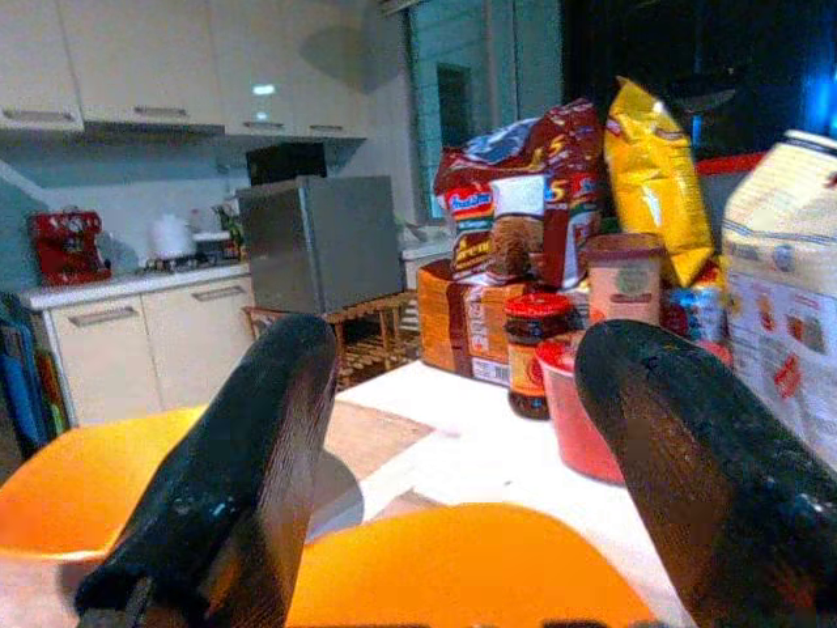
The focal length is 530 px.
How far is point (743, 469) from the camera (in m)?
0.061
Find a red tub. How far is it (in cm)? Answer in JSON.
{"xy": [582, 448], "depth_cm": 36.6}
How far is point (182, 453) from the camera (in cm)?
6.4
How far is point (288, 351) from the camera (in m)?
0.084
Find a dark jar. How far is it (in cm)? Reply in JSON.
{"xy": [539, 317], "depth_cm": 45.2}
